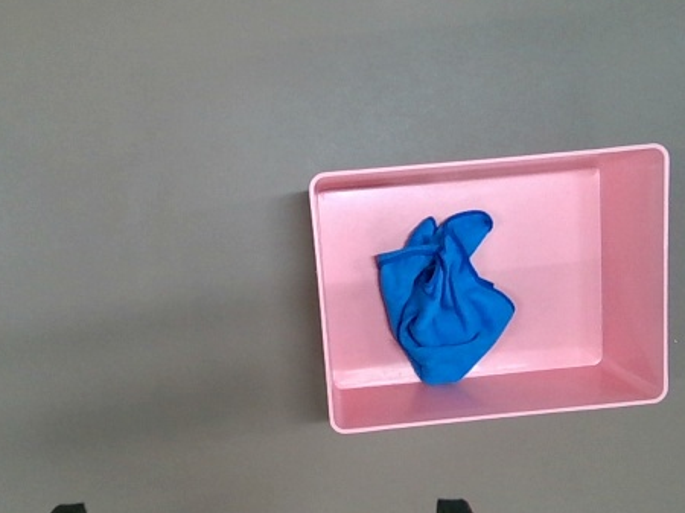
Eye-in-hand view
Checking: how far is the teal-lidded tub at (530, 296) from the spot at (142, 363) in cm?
Not in this picture

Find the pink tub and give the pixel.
(634, 279)

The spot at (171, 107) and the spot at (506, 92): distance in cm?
34.1cm

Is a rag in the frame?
Yes

